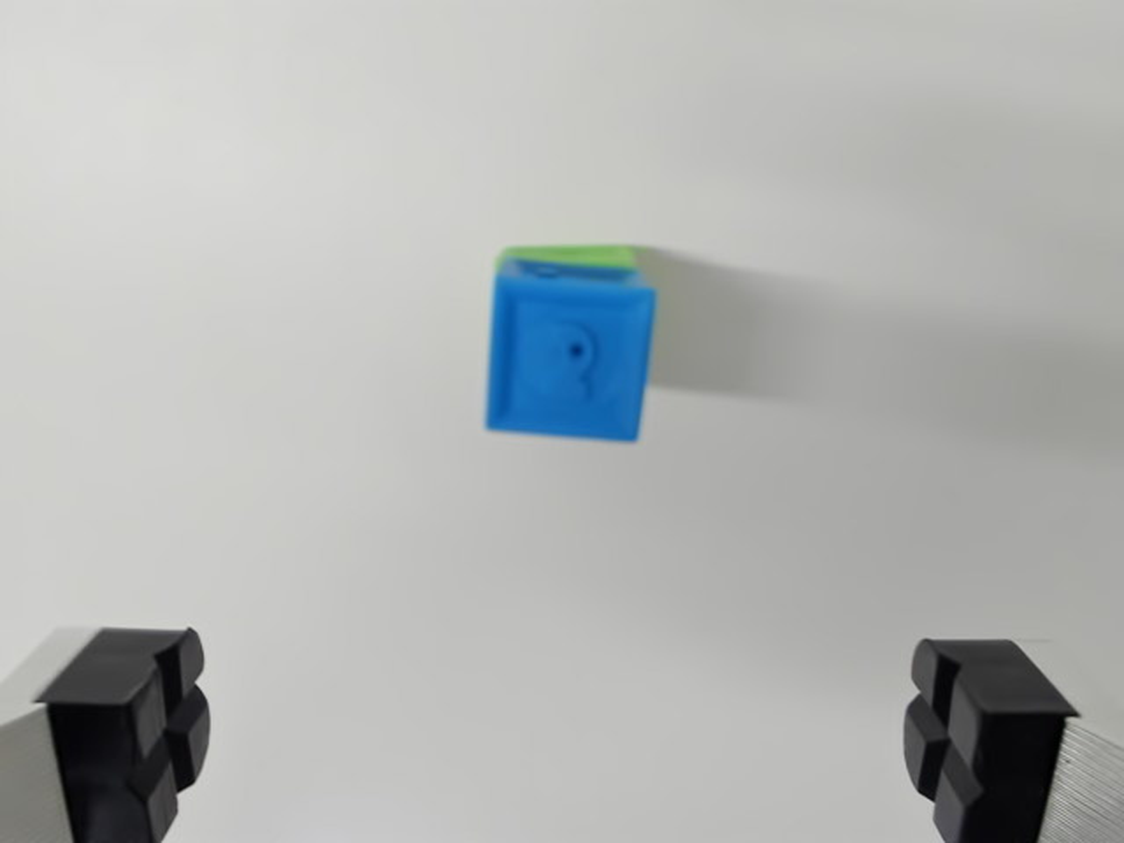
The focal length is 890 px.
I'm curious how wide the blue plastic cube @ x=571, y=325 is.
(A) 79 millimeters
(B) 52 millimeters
B
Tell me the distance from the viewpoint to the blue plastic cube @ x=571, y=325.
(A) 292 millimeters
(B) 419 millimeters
A
